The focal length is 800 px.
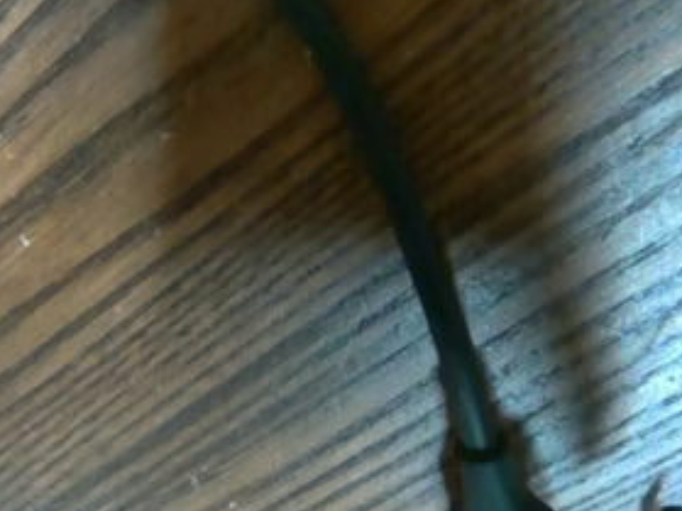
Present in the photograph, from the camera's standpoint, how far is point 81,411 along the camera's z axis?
0.346 ft

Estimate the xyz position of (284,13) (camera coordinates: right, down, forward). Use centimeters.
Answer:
(-0.6, -2.5, 8.1)

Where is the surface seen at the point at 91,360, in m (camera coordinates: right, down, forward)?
(-0.032, 0.014, 0.102)

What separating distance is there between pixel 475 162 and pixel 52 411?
0.065 meters

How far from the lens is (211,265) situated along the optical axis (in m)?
0.095

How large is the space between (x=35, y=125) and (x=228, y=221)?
0.024m

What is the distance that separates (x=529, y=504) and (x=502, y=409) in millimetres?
13

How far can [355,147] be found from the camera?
0.287 feet

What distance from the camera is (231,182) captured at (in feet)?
0.294

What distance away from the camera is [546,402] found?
10.3cm

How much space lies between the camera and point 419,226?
3.55 inches

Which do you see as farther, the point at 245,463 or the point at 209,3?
the point at 245,463

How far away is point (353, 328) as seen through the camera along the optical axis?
9.8cm

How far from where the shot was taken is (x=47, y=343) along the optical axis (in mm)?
101

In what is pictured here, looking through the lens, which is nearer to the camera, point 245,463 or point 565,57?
point 565,57

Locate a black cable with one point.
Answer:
(333, 86)

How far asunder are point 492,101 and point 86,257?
51 mm
